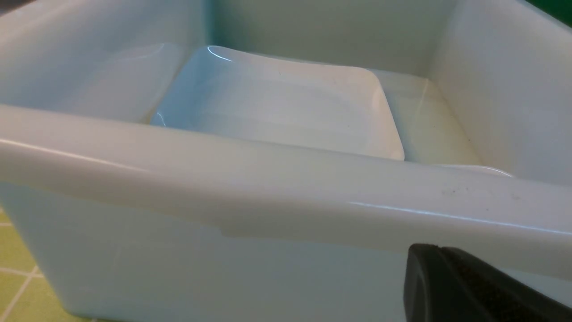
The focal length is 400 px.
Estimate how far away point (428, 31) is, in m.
0.534
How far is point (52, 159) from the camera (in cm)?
12.6
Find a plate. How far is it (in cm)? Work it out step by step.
Position in the image: (286, 108)
Endpoints: (172, 84), (392, 117)
Size in pixels = sqrt((392 - 172)^2 + (117 - 84)^2) = 222 px
Actual size: about 24.9 cm
Depth = focal length * actual size / size in pixels = 400 * 24.9 / 222 = 44.9 cm
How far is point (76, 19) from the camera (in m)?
0.228
